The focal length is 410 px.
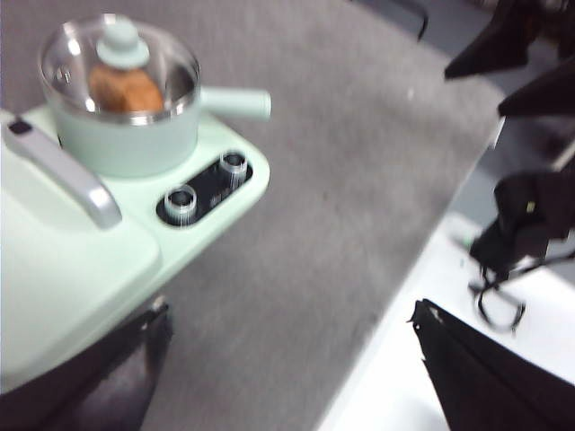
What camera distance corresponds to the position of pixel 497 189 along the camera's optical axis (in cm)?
50.6

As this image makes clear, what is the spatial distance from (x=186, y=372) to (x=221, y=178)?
0.213 metres

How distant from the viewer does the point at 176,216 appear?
16.89 inches

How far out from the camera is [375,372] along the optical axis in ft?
1.473

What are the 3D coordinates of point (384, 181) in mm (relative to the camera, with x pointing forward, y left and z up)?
(626, -138, 52)

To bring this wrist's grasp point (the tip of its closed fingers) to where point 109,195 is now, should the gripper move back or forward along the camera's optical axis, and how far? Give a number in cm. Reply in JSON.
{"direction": "forward", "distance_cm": 23.4}

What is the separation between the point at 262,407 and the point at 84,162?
314mm

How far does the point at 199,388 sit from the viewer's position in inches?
15.68

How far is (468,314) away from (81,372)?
20.42 inches

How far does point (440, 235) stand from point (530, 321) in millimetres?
156

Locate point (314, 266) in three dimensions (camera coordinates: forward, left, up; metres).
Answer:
(0.509, -0.026, -0.063)

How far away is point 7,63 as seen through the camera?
1.919ft

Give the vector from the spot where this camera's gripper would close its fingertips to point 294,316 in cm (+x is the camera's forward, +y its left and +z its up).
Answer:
(34.1, 0.1, -8.5)

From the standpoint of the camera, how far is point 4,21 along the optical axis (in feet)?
2.072

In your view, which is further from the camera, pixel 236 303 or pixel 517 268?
pixel 517 268

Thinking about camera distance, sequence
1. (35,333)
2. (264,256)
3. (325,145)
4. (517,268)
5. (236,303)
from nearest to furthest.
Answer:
1. (35,333)
2. (236,303)
3. (264,256)
4. (517,268)
5. (325,145)

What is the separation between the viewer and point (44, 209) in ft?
1.216

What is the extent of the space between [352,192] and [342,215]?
49mm

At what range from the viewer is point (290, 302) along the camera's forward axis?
0.473m

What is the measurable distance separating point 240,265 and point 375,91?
45.3cm

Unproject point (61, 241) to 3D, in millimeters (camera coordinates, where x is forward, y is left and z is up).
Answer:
(357, 203, -23)

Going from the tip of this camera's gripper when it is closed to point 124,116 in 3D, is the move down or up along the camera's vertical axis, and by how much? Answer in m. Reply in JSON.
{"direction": "up", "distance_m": 0.123}

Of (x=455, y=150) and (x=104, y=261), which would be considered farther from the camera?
(x=455, y=150)

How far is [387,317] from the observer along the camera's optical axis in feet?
1.616

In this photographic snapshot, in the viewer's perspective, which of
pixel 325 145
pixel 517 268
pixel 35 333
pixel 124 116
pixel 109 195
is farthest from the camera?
pixel 325 145

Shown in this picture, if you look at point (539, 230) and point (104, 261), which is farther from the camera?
point (539, 230)

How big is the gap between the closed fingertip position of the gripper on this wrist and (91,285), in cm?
28.0
